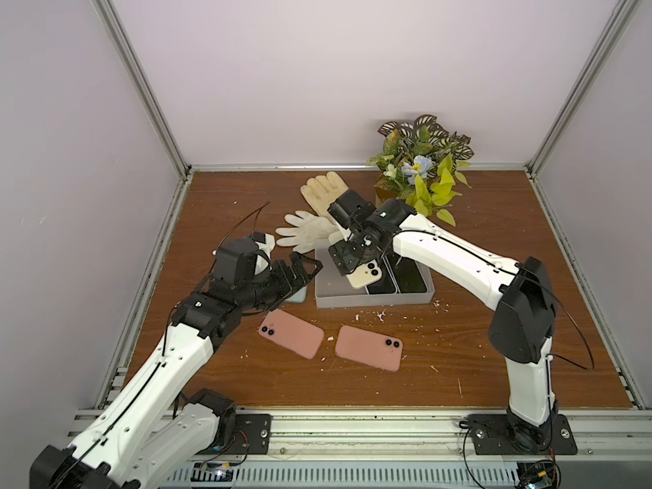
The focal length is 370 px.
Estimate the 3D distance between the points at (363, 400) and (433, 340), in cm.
21.3
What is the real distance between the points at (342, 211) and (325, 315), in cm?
35.9
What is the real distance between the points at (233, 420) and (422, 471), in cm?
37.6
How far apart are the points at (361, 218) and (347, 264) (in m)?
0.142
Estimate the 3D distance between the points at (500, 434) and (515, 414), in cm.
14.2
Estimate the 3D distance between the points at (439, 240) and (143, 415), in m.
0.446
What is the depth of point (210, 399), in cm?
67.3
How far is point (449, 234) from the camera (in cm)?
56.6
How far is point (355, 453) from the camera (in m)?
0.739
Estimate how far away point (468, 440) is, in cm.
74.6
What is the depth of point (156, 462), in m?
0.510
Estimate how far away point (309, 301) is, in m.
0.930
